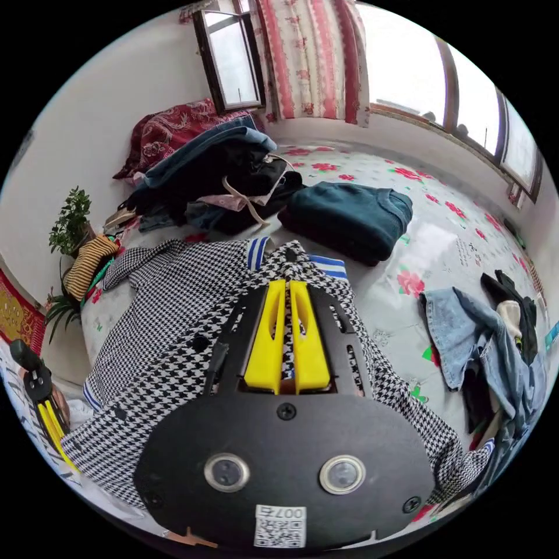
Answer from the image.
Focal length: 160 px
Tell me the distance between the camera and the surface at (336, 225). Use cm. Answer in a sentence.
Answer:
I'd say 31.1cm.
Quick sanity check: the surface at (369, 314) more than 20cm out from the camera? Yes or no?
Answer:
yes
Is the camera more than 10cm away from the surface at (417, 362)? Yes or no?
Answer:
yes
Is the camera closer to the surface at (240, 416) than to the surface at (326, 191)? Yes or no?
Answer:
yes
